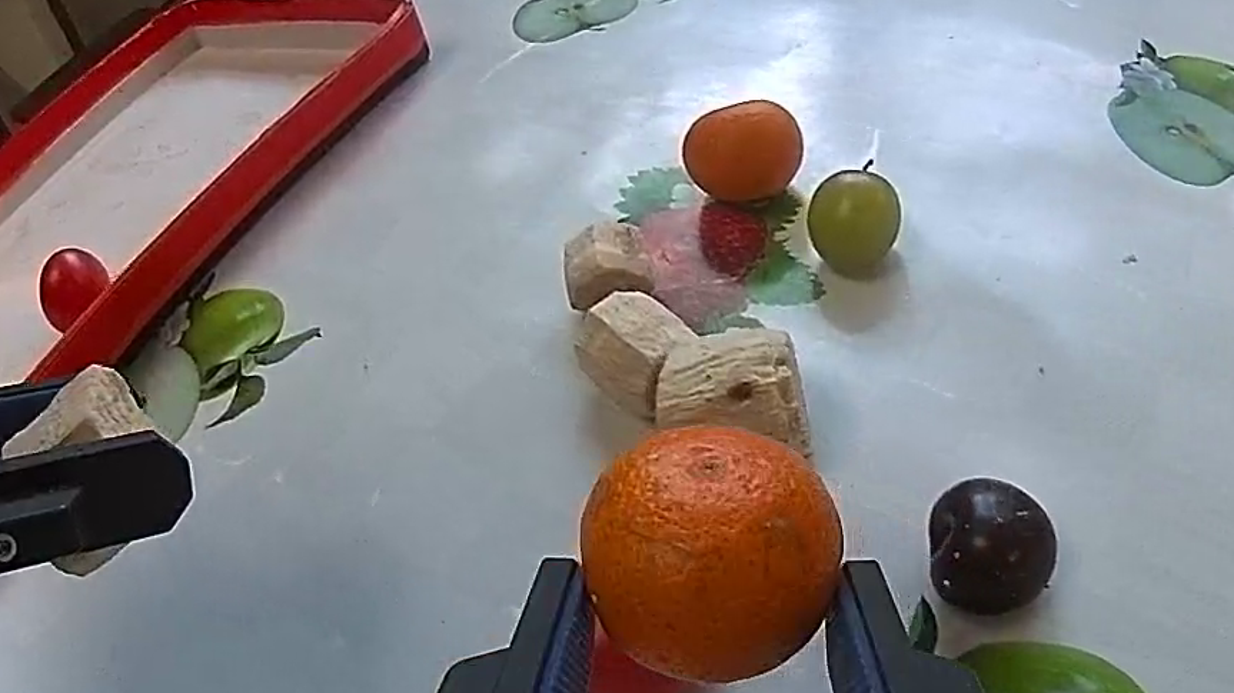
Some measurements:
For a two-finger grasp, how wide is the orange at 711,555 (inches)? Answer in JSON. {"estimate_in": 1.4}
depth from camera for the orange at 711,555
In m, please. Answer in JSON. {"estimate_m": 0.106}
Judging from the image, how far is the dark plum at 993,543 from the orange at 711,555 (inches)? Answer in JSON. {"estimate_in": 3.1}
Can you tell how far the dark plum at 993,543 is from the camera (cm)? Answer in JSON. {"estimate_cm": 16.1}
